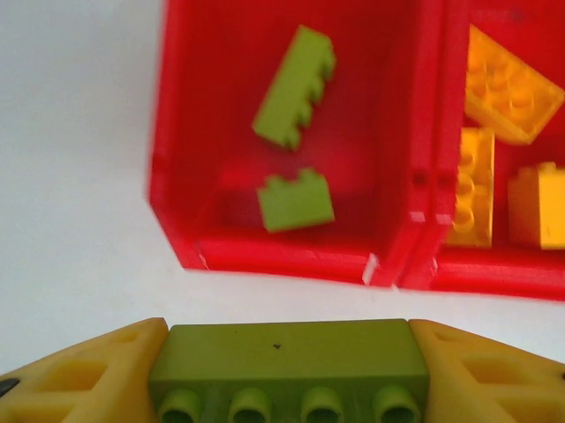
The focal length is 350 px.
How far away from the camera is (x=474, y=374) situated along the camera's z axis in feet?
0.209

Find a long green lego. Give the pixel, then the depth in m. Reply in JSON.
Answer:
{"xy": [282, 346], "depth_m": 0.075}

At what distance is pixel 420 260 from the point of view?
162 mm

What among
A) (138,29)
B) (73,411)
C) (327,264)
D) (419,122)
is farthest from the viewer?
(138,29)

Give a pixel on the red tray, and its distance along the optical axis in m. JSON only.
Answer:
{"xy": [291, 258], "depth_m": 0.183}

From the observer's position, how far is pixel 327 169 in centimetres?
21.9

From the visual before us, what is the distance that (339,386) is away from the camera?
0.069 meters

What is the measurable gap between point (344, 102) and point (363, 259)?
0.102 meters

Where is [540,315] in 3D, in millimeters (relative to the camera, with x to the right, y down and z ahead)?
(158, 64, 211)

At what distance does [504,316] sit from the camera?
0.697 ft

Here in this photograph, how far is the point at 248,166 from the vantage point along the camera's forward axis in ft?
0.733

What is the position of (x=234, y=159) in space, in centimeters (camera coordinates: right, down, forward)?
(-3.1, -3.3, 22.4)

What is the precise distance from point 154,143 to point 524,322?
0.235 m

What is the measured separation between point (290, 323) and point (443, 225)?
0.293 ft

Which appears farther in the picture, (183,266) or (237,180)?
(237,180)

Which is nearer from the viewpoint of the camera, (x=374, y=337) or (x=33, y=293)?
(x=374, y=337)

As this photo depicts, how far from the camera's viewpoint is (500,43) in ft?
0.686

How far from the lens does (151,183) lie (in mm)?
152

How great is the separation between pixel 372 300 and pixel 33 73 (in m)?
0.278
